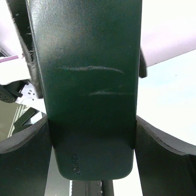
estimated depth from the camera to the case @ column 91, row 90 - 4.6 inches
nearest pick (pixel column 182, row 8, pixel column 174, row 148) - pixel column 174, row 148
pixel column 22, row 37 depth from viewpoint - 6.6 inches
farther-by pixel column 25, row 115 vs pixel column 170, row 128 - 15.6 inches
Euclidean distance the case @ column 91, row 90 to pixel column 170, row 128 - 20.6 inches
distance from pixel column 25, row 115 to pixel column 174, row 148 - 39.4 inches
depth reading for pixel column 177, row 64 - 27.5 inches
